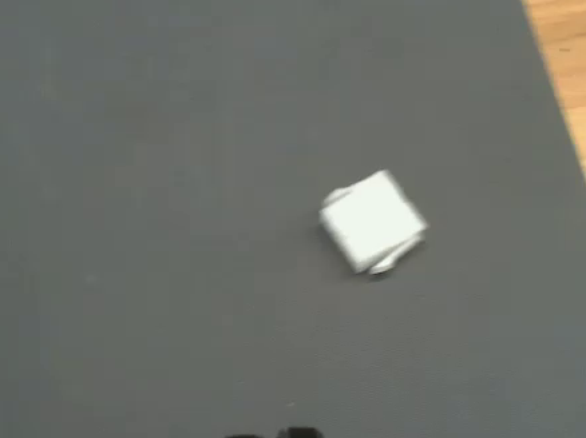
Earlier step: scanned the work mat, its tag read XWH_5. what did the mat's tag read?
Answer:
XWH_5
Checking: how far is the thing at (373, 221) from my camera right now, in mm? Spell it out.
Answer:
two hundred fifty-five millimetres
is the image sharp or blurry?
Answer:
It's blurry, with soft edges throughout.
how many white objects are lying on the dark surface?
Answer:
There is one white object on it.
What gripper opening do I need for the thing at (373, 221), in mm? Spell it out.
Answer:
twenty-seven millimetres
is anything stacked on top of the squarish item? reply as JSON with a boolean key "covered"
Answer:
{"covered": false}
